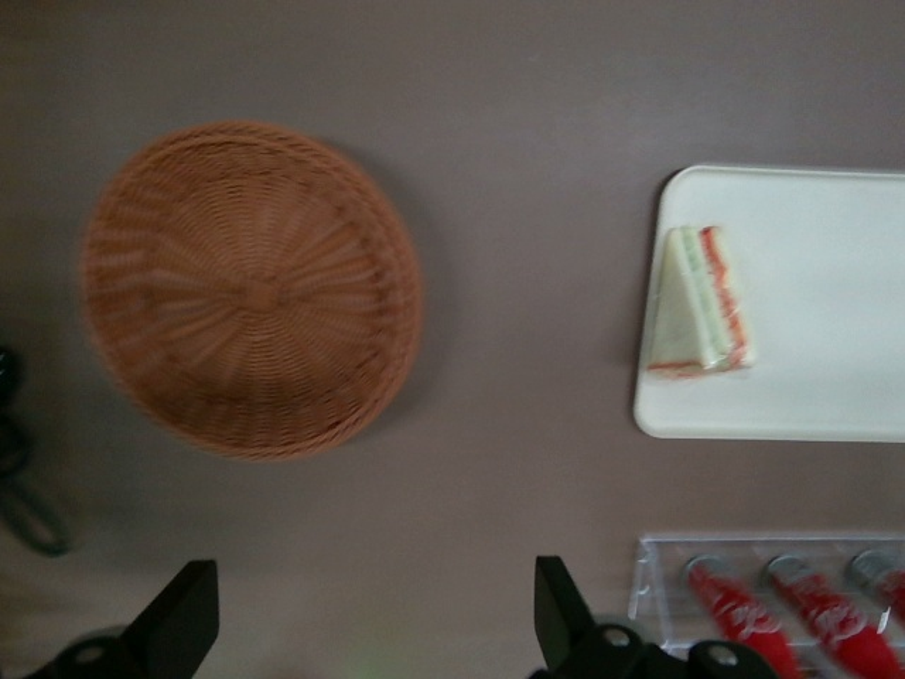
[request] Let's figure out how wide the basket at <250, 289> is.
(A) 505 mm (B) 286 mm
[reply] (B)
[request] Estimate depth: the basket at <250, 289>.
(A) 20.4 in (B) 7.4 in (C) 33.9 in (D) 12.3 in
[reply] (A)
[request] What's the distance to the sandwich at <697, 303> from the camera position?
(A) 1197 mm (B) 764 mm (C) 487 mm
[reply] (C)
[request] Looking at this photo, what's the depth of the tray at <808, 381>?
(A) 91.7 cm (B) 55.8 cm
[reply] (B)
